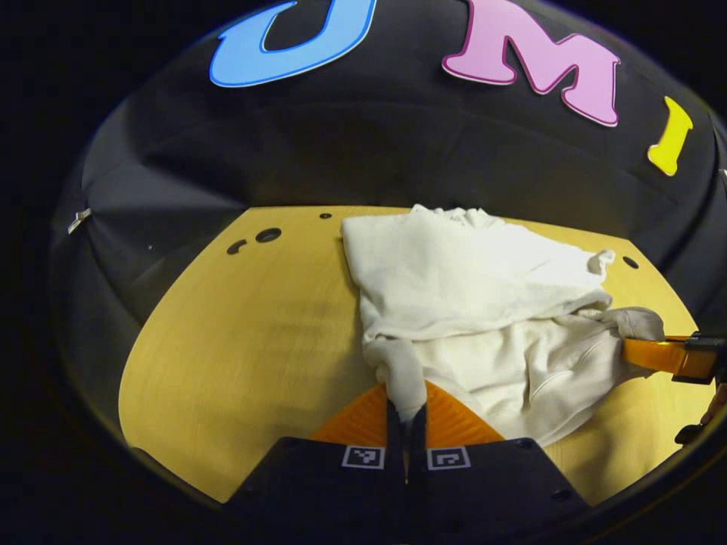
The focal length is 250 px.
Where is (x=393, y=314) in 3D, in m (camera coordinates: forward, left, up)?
(0.227, -0.028, -0.046)

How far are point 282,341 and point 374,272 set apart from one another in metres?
0.135

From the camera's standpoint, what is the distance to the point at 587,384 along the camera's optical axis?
115 mm

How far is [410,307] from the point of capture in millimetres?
230

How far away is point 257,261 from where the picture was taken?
1.191ft

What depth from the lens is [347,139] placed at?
1.184ft

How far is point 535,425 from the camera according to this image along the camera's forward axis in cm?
11.9

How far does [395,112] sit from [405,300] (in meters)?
0.322

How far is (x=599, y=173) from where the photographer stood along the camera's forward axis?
0.266m

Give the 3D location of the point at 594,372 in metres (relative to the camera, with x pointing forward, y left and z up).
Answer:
(0.119, -0.195, -0.102)

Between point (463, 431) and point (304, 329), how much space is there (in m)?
0.209

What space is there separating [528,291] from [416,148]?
0.316 m

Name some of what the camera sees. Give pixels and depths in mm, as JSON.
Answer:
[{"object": "wooden table", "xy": [252, 340], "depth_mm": 244}, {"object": "white garment", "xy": [470, 303], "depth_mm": 228}]

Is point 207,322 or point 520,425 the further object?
point 207,322

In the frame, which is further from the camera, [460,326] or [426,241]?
[426,241]

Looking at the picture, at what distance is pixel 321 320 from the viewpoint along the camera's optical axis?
0.862 ft

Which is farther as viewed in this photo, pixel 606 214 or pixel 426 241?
pixel 606 214

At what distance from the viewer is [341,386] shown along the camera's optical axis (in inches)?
7.84
